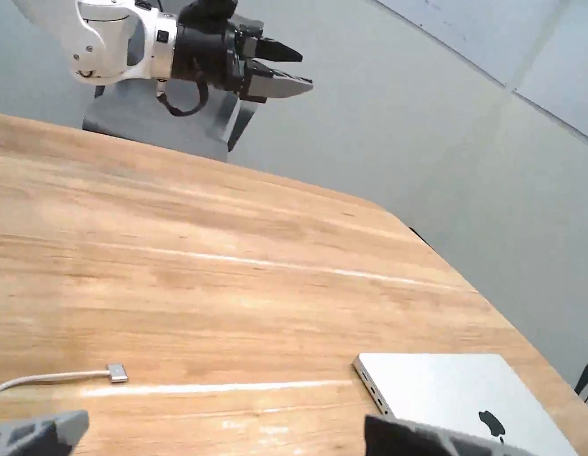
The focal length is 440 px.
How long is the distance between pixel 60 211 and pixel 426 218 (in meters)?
2.95

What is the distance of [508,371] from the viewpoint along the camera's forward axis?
2.042 ft

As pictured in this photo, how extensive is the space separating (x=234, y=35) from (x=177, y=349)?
37.6 cm

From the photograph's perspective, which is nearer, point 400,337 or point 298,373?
point 298,373

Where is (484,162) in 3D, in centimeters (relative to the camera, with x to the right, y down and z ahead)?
(121.4, -42.7, 288.1)

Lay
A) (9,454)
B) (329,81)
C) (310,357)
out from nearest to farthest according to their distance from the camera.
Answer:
(9,454), (310,357), (329,81)

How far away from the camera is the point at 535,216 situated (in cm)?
255.9

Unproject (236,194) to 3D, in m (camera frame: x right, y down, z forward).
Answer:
(-0.092, -0.061, 0.729)

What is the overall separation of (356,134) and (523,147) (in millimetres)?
1044

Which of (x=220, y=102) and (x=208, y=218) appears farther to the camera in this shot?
(x=220, y=102)

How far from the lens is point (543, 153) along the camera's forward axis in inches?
102.04

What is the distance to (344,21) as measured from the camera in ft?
6.88

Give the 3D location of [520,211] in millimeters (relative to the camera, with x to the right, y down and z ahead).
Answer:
(1338, -115, 2634)

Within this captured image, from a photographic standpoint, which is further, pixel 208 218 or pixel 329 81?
pixel 329 81

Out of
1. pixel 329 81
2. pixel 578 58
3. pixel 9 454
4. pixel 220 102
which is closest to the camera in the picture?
pixel 9 454

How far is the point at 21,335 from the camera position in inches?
11.86

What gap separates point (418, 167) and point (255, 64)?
99.24 inches

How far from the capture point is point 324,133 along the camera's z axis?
7.851 ft

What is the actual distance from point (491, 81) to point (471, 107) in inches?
7.61

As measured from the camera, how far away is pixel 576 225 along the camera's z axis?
2.36 meters

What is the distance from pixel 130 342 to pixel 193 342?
64 millimetres

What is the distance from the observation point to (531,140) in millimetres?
2666

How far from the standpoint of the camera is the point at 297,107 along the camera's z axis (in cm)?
223.9
